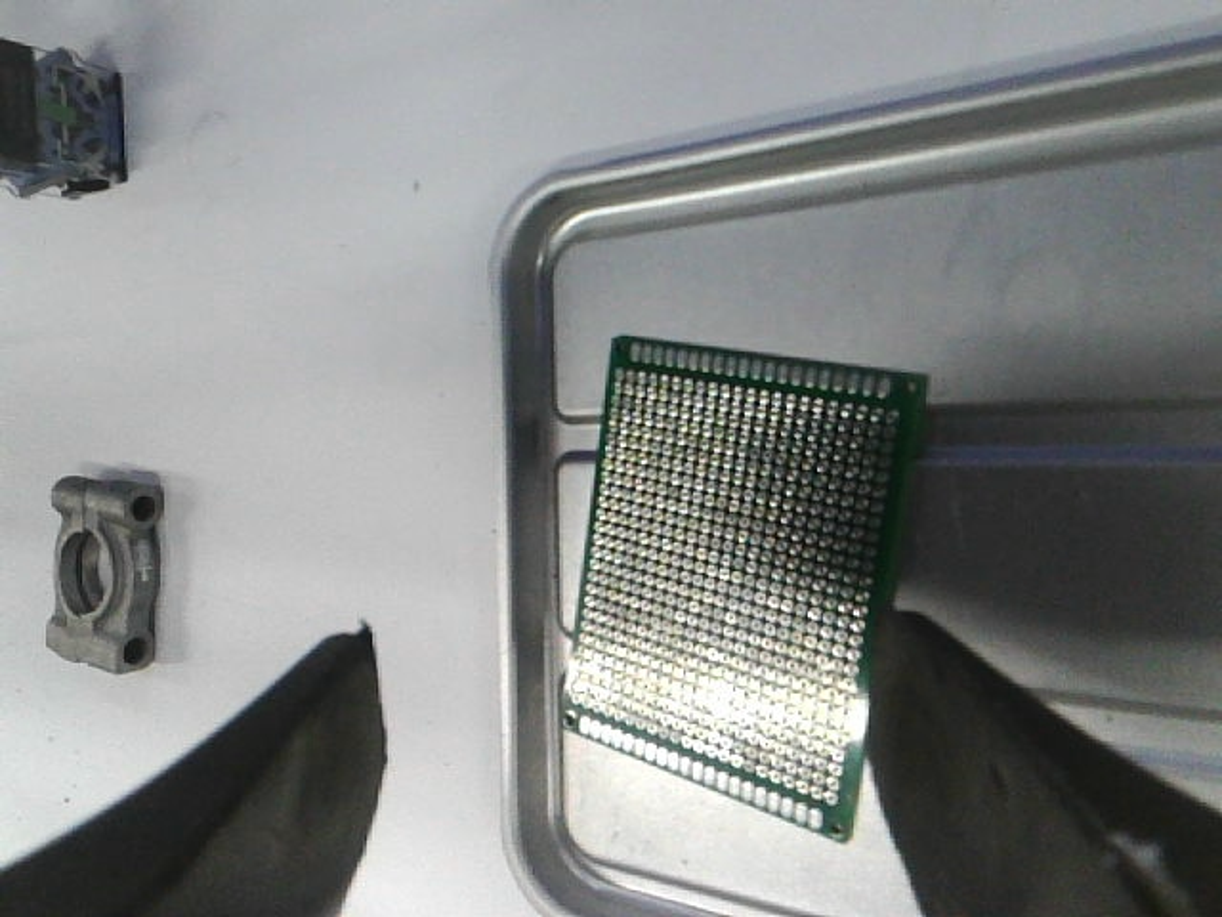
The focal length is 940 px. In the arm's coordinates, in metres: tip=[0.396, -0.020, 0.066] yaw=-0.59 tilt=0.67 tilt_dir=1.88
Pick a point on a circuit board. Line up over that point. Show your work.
Circuit board: at (753, 476)
Where the gripper would land: (799, 625)
Gap right in the image: about -0.008 m
Gap up in the image: about 0.026 m
Image right, in the arm's axes = (cos(yaw), sin(yaw)) = (cos(-0.59), sin(-0.59)) = (0.831, -0.556)
Image up, in the arm's axes = (-sin(yaw), cos(yaw)) = (0.556, 0.831)
Move = gap right * image right + gap up * image up = -0.008 * (0.831, -0.556) + 0.026 * (0.556, 0.831) = (0.008, 0.026) m
Goal = tip + move = (0.396, -0.020) + (0.008, 0.026) = (0.404, 0.006) m
Length of the move = sqrt(0.008^2 + 0.026^2) = 0.027 m
Already lined up (within 0.02 m)? 0.027 >= 0.02, so no
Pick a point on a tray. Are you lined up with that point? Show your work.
Tray: at (1007, 239)
Where the gripper would land: (799, 625)
Gap right in the image: about 0.036 m
Gap up in the image: about 0.061 m
Image right, in the arm's axes = (cos(yaw), sin(yaw)) = (cos(-0.59), sin(-0.59)) = (0.831, -0.556)
Image up, in the arm's axes = (-sin(yaw), cos(yaw)) = (0.556, 0.831)
Move = gap right * image right + gap up * image up = 0.036 * (0.831, -0.556) + 0.061 * (0.556, 0.831) = (0.064, 0.031) m
Goal = tip + move = (0.396, -0.020) + (0.064, 0.031) = (0.460, 0.011) m
Length of the move = sqrt(0.064^2 + 0.031^2) = 0.071 m
Lined up (within 0.02 m)? 0.071 >= 0.02, so no
